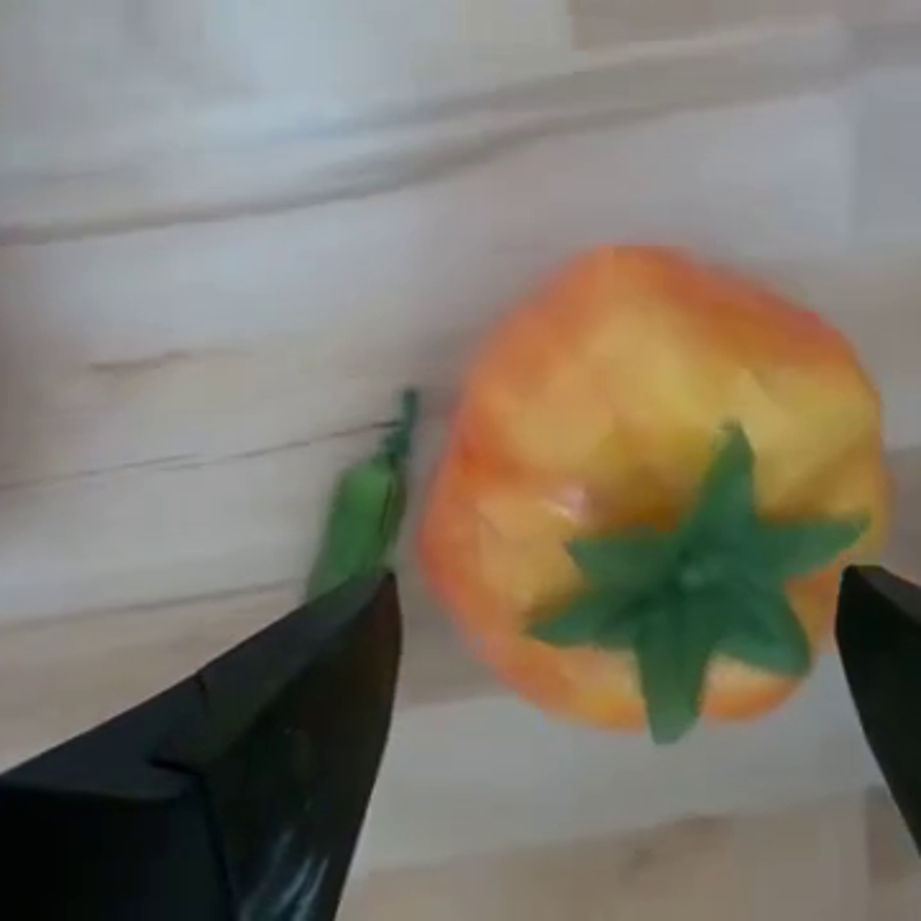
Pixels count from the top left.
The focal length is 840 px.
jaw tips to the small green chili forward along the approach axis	0.064 m
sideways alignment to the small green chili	Left: 0.049 m
